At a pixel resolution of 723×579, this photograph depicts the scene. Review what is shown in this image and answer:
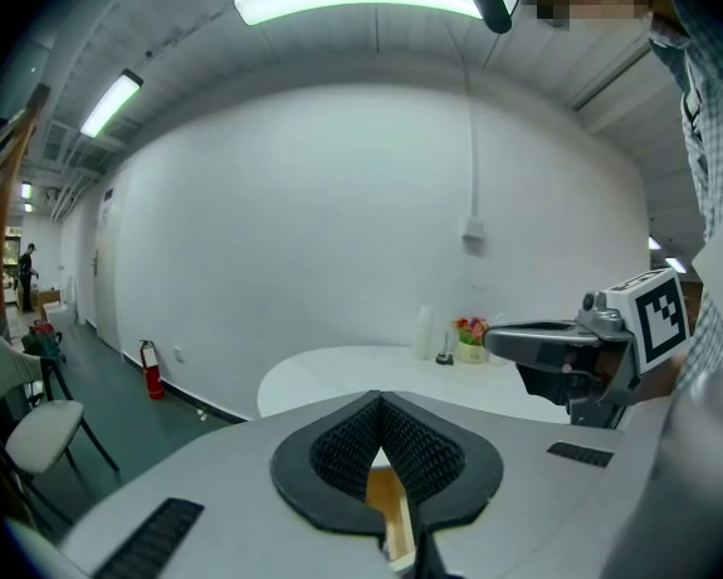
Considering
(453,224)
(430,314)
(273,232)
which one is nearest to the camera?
(430,314)

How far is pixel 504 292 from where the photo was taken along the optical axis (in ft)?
2.485

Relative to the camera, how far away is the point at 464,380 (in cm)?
54.5

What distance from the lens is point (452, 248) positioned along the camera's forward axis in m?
0.783

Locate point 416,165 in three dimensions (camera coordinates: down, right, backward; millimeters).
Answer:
(-582, 250, -779)

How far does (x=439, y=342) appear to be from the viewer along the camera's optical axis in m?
0.793

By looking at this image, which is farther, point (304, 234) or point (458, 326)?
point (304, 234)

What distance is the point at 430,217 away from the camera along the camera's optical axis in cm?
78.7

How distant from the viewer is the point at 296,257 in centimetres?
87.2

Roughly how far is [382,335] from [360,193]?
0.657m

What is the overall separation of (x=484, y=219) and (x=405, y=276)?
466mm

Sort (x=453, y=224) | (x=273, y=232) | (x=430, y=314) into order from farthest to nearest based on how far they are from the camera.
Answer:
1. (x=273, y=232)
2. (x=453, y=224)
3. (x=430, y=314)

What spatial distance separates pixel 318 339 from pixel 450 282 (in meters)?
0.665

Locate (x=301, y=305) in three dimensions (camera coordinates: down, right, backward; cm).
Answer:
(7.3, -28.7, -88.0)

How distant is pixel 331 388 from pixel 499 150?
1.290m

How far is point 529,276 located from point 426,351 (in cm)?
64.9

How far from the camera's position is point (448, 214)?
2.546 ft

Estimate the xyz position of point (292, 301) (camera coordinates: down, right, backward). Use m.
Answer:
(0.056, -0.332, -0.885)

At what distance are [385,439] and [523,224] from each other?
108.2cm

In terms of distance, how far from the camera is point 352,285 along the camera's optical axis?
2.770 feet

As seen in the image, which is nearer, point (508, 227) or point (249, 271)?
point (508, 227)

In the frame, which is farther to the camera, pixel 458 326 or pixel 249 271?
pixel 249 271

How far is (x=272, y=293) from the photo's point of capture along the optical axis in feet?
2.943
